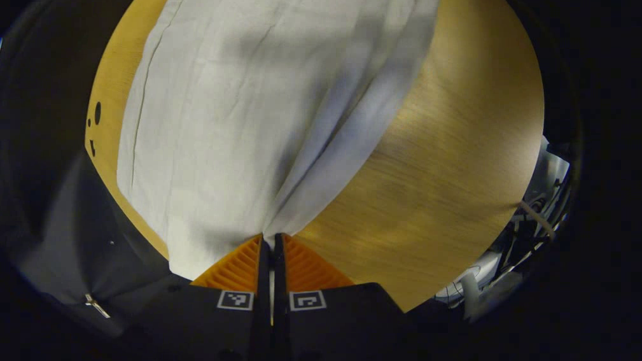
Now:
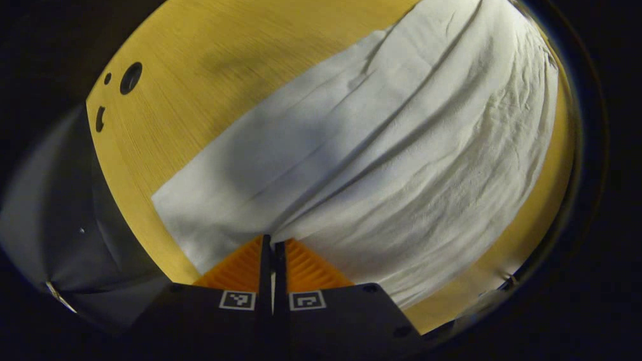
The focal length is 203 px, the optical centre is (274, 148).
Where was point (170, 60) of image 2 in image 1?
[109, 92]
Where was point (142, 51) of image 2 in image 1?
[99, 94]
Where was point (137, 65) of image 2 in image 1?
[99, 104]
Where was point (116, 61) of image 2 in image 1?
[90, 105]
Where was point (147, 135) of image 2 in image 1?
[110, 137]
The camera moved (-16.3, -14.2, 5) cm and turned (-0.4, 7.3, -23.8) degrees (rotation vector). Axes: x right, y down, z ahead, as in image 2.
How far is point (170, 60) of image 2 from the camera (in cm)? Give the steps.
In image 1: (109, 92)
Lens distortion: too large to triangulate
Estimated depth ≈ 21.1 cm
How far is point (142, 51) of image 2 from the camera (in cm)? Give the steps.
In image 1: (99, 94)
Lens distortion: too large to triangulate
Estimated depth ≈ 23.9 cm
